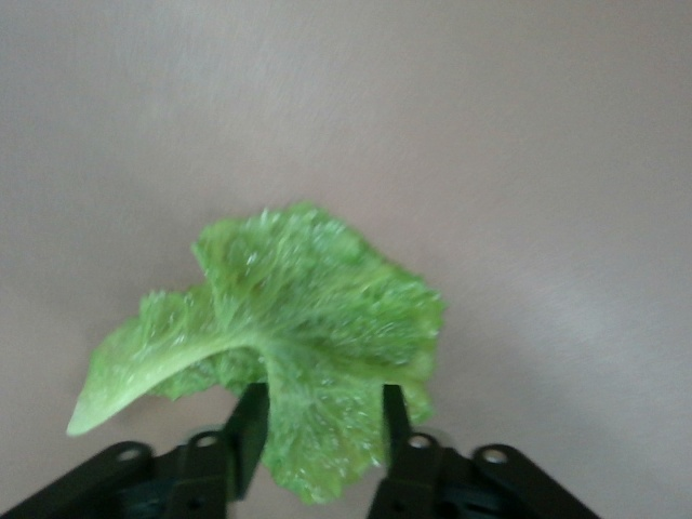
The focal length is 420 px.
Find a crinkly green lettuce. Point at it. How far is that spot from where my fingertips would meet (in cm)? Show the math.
Where the fingertips would meet: pixel (323, 422), depth ≈ 16.4 cm
Crinkly green lettuce: pixel (301, 310), depth ≈ 18.6 cm
Ahead = object depth - fingertip depth = 18.6 - 16.4 = 2.2 cm
Right of the fingertips ≈ -1.1 cm
Down from the fingertips ≈ -4.2 cm
Straight-line distance = √(ahead² + right² + down²) = √(2.2² + (-1.1)² + (-4.2)²) = 4.9 cm
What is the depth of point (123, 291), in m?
0.201
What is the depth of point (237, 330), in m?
0.184
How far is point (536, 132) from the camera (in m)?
0.188
